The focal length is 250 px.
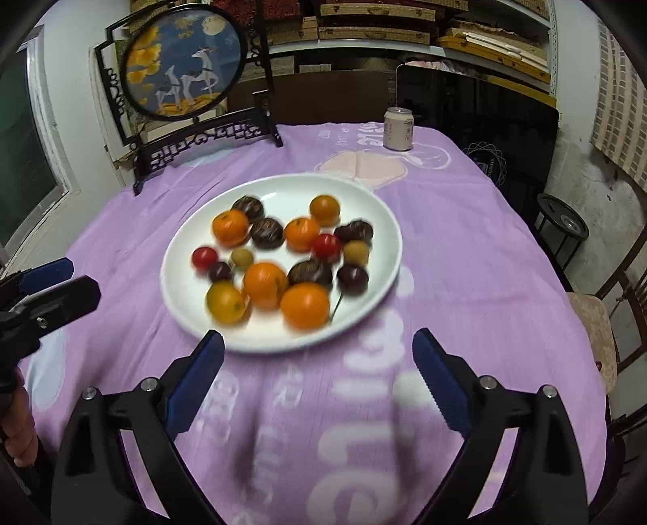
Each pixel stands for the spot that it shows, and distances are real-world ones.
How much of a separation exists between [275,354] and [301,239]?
0.386 feet

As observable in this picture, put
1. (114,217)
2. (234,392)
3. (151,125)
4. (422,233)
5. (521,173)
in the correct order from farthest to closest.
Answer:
(151,125) → (521,173) → (114,217) → (422,233) → (234,392)

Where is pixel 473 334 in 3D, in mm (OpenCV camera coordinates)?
(136, 63, 185)

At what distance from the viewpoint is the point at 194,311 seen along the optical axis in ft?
0.693

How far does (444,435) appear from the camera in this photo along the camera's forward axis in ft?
0.433

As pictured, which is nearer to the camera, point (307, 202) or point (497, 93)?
point (307, 202)

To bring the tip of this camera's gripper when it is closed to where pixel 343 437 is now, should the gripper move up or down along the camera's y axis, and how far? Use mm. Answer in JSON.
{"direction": "down", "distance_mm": 87}

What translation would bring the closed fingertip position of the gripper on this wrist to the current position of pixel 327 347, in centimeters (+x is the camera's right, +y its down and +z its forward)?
(0.5, 3.2, 6.9)

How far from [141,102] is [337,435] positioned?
27.29 inches

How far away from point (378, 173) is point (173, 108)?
1.620ft

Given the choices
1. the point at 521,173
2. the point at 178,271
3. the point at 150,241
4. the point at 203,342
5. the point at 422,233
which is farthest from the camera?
the point at 521,173

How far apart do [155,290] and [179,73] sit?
1.626 ft

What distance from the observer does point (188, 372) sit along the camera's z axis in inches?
3.02

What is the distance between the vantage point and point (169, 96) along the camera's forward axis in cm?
39.9

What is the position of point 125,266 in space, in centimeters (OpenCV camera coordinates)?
(-28.0, 0.3, 27.8)

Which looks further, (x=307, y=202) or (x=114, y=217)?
(x=114, y=217)

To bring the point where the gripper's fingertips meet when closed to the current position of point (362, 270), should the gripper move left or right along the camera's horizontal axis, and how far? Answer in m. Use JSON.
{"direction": "right", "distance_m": 0.035}

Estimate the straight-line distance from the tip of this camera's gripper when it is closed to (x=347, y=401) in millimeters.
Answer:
77

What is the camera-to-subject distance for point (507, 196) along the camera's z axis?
107.6 centimetres

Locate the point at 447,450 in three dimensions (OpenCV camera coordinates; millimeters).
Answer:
(91, 134, 123)

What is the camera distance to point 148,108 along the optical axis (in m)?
0.391

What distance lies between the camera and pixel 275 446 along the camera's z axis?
14.2cm

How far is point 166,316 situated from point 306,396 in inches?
6.59

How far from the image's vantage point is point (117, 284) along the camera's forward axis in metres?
0.256

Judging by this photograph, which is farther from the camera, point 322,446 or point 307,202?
point 307,202

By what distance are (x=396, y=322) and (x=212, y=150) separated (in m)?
0.601

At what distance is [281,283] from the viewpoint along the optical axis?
0.202m
